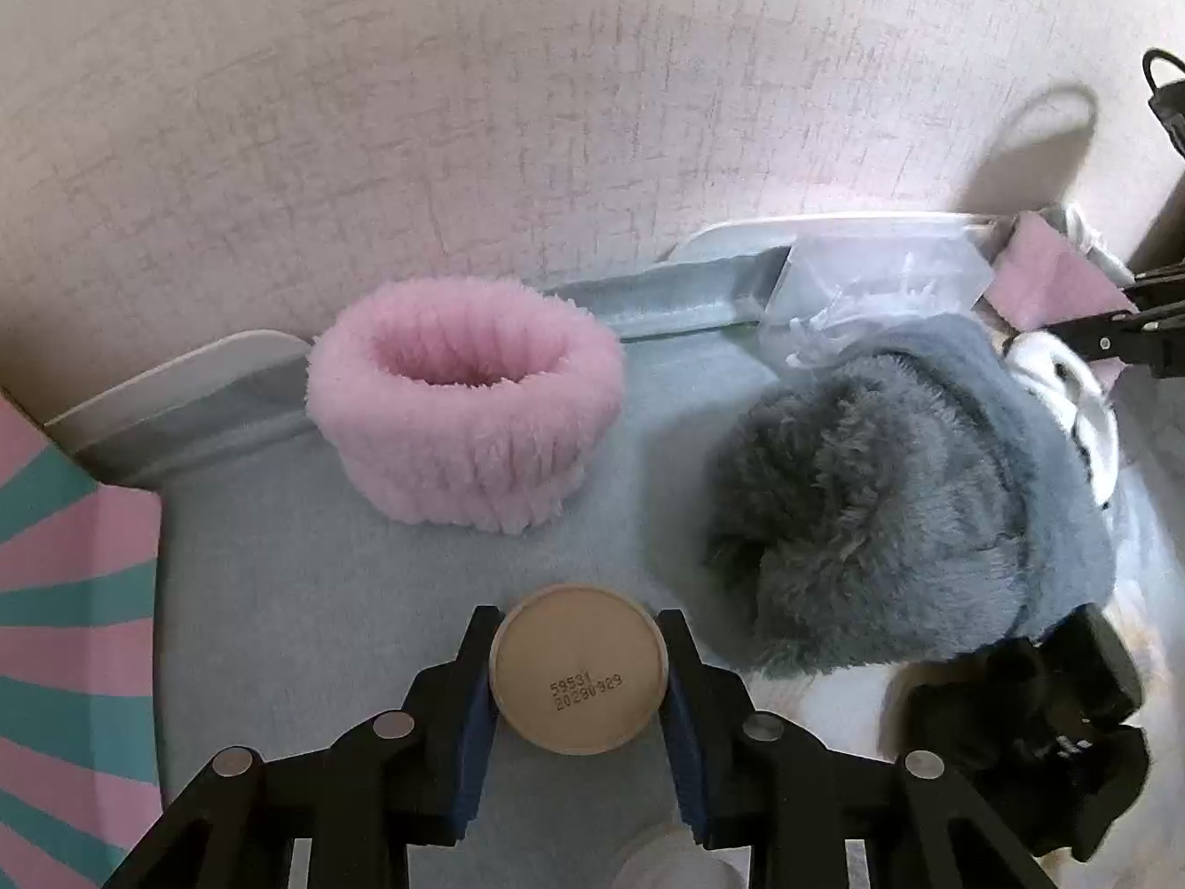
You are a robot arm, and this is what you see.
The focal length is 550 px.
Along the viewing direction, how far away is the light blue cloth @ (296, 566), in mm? The camera is 112 mm from the light blue cloth @ (296, 566).
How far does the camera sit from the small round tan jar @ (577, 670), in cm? The small round tan jar @ (577, 670) sits about 9.2 cm away.
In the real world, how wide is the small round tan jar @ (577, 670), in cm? 3.2 cm wide.
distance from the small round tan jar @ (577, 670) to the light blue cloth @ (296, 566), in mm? That's roughly 68 mm.
